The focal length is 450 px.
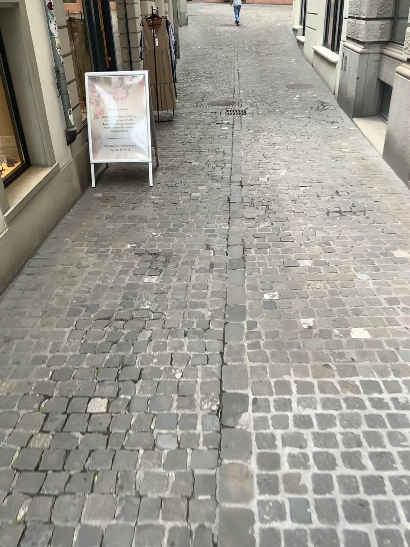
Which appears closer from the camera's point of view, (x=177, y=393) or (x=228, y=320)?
(x=177, y=393)

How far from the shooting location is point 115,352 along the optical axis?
239 centimetres

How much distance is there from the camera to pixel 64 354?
93.7 inches

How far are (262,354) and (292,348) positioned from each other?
165mm

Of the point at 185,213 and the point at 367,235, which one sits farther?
the point at 185,213

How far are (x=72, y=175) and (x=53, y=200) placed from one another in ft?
2.52

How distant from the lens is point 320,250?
3.35 metres

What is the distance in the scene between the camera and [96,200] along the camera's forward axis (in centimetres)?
443

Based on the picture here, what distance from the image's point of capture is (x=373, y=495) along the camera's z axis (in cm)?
162

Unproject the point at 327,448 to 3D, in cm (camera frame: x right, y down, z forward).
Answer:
(49, 72, 181)

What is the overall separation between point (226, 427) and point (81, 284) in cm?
153

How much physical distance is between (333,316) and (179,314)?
89cm

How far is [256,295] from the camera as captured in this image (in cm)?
285

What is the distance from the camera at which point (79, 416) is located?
201cm

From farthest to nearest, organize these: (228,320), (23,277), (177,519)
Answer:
(23,277), (228,320), (177,519)

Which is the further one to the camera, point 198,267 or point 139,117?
point 139,117

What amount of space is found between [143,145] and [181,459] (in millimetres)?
3646

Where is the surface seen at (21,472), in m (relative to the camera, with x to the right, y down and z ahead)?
(-0.70, 0.79, 1.75)

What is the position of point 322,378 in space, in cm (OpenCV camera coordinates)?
(56, 52, 215)

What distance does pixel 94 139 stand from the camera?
4.84 m

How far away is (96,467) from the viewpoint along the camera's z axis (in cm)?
177

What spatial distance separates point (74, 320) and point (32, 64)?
2225 mm

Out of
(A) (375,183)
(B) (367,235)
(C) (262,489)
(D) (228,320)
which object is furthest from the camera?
(A) (375,183)
